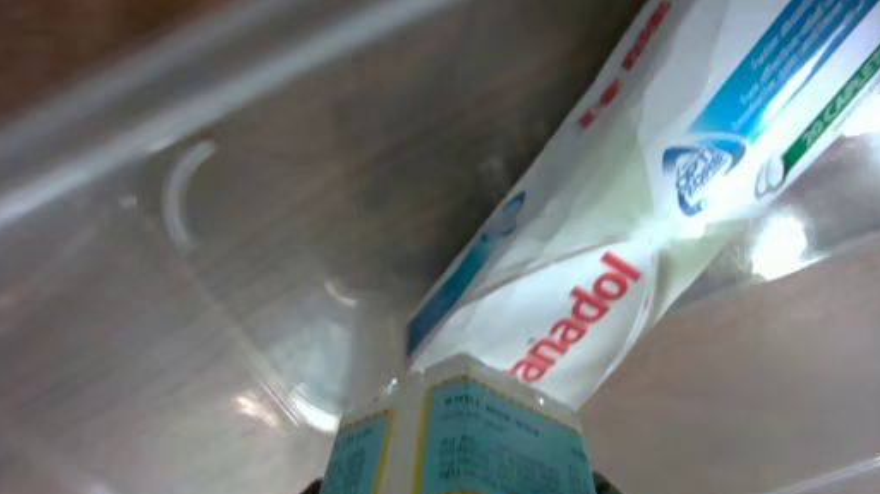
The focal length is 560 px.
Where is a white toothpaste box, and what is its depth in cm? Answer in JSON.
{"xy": [733, 81], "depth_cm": 10.6}
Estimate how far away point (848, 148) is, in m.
0.155
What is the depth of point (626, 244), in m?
0.122
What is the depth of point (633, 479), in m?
0.224
